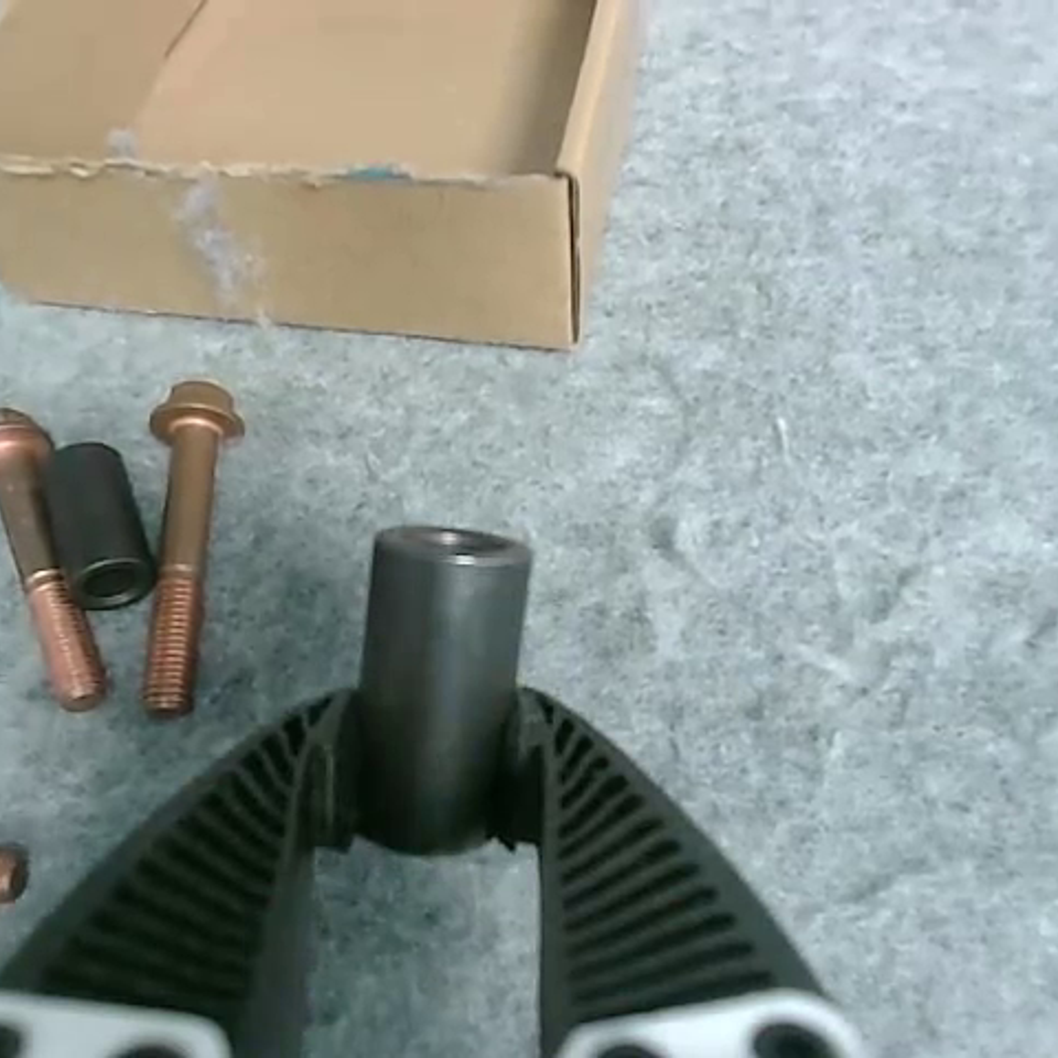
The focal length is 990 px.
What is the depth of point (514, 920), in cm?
17.3
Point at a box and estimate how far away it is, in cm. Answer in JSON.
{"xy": [300, 245], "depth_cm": 21.7}
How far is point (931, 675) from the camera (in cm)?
18.9
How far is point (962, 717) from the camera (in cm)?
18.4
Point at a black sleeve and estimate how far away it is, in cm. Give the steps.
Pixel: (441, 662)
Edges: (360, 683), (513, 700)
Span in the image = √((513 - 360)² + (700 - 683)²) = 154 px
Actual span ≈ 1.9 cm
Depth = focal length × actual span / span in the image = 990 × 1.9 / 154 = 12.2 cm
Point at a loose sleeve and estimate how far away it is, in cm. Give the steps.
Pixel: (100, 521)
Edges: (71, 443), (119, 606)
Span in the image = √((119 - 71)² + (606 - 443)²) = 170 px
Actual span ≈ 3.8 cm
Depth = focal length × actual span / span in the image = 990 × 3.8 / 170 = 22.1 cm
